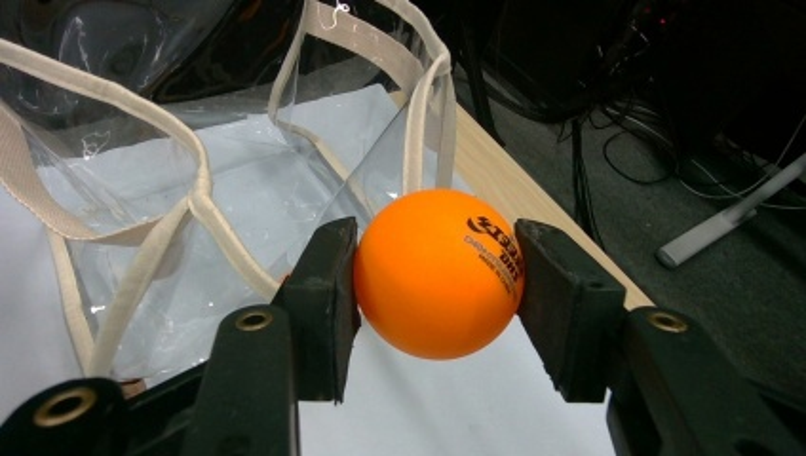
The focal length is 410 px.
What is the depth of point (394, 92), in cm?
52.0
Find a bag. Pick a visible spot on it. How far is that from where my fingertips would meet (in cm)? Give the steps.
Where the fingertips would meet: at (435, 251), depth ~ 11.2 cm
Bag: at (164, 189), depth ~ 37.9 cm
Forward = object depth - fingertip depth = 37.9 - 11.2 = 26.7 cm
Right of the fingertips ~ -22.8 cm
Down from the fingertips ~ -4.2 cm
Total distance = sqrt(forward**2 + right**2 + down**2) = sqrt(26.7**2 + (-22.8)**2 + (-4.2)**2) = 35.4 cm
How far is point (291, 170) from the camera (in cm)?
41.8
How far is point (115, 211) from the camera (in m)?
0.357
